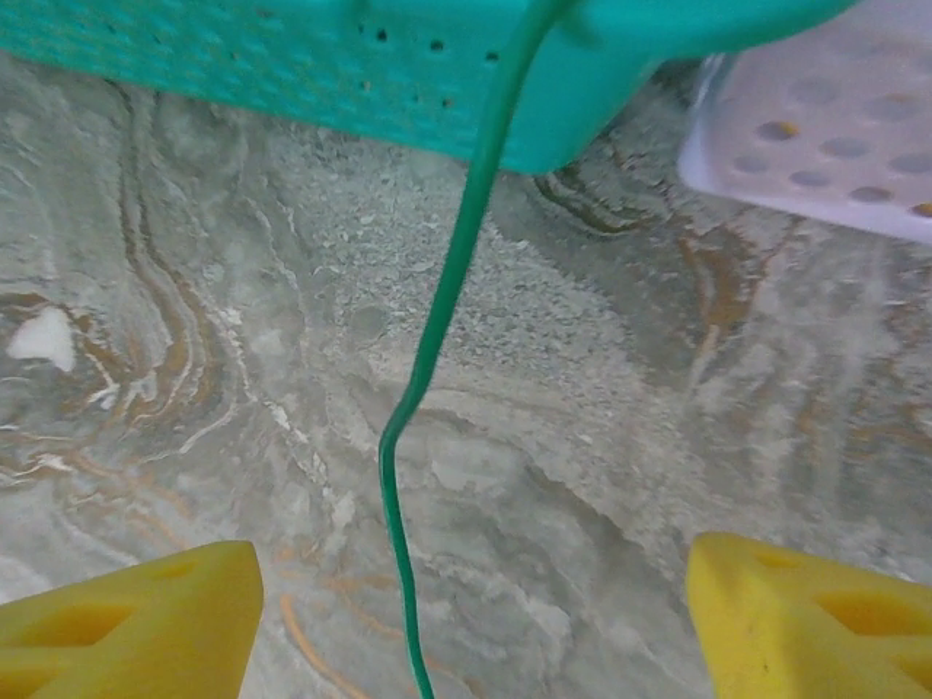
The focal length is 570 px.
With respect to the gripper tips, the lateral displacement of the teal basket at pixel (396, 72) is 0.015 m to the left.
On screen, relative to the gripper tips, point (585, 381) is higher.
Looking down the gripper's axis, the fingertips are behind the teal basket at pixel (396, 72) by 0.052 m.
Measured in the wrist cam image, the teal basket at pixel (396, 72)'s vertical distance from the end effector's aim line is 0.074 m up.
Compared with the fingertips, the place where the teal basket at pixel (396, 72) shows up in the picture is higher.
